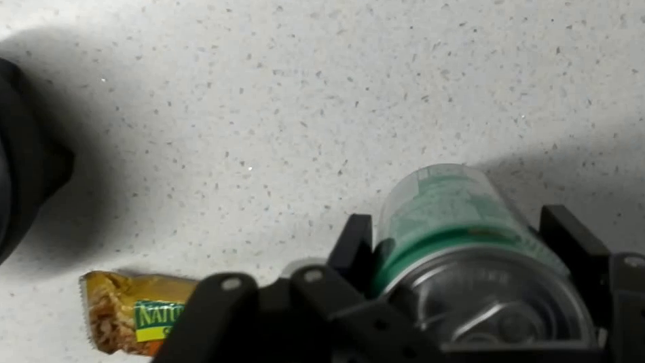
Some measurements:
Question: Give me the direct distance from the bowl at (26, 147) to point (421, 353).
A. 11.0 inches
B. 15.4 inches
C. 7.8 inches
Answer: C. 7.8 inches

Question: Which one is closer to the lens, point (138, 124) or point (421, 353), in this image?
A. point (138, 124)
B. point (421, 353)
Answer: B. point (421, 353)

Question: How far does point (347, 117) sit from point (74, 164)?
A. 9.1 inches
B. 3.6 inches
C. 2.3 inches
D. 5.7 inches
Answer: D. 5.7 inches

